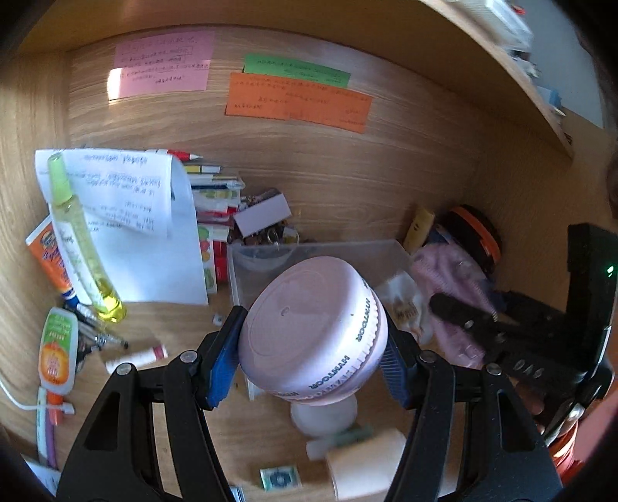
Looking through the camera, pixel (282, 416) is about 19.9cm away.
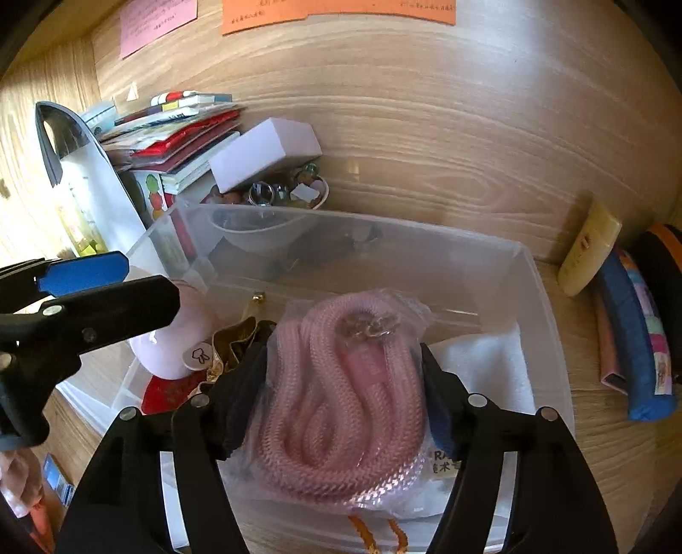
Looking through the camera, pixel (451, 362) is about 11.0cm away.
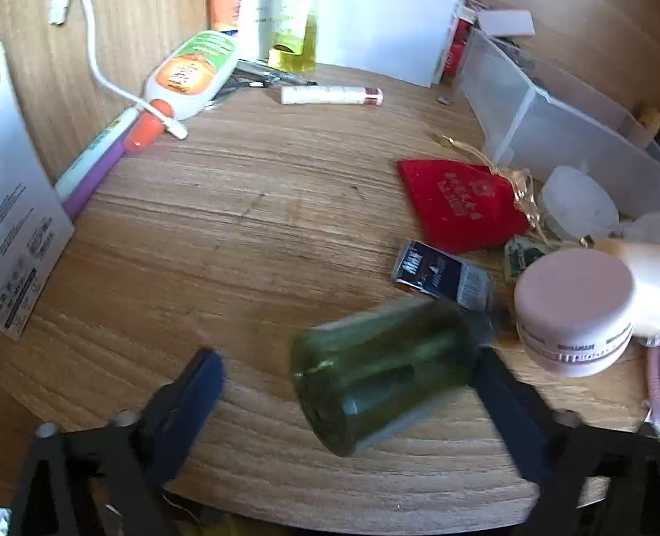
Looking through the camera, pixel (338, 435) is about 8.4cm away.
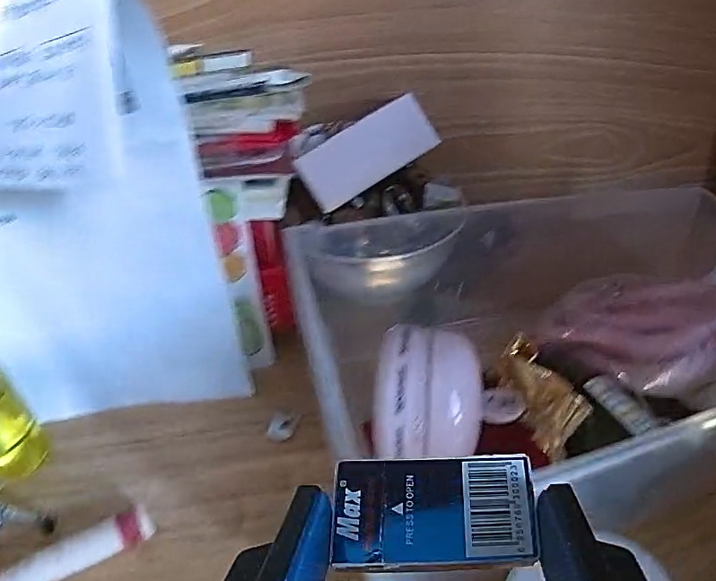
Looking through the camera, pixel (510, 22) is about 31.8cm away.
